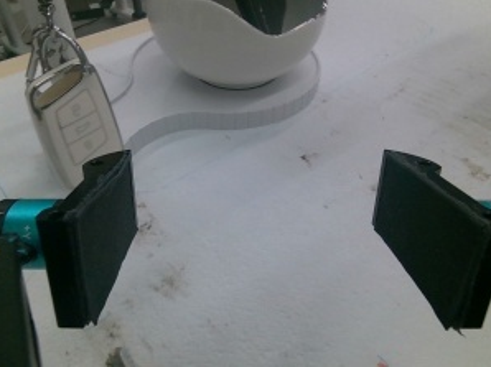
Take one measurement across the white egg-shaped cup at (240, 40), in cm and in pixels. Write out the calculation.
Physical size ~ 11.8 cm
Opposite edges: (148, 20), (307, 55)
Size in the image = sqrt((307 - 148)**2 + (55 - 20)**2) = 163 px
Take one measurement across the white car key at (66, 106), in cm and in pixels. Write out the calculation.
Physical size ~ 4.4 cm
Opposite edges: (33, 120), (105, 90)
Size in the image = sqrt((105 - 33)**2 + (120 - 90)**2) = 78 px
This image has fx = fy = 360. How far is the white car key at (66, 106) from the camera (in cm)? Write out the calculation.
Distance = focal length * physical size / size in the image = 360 * 4.4 / 78 = 20.3 cm
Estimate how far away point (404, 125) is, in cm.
27.8
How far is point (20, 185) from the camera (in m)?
0.23
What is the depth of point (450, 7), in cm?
46.2
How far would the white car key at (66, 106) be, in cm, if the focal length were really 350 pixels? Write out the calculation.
Distance = focal length * physical size / size in the image = 350 * 4.4 / 78 = 19.7 cm
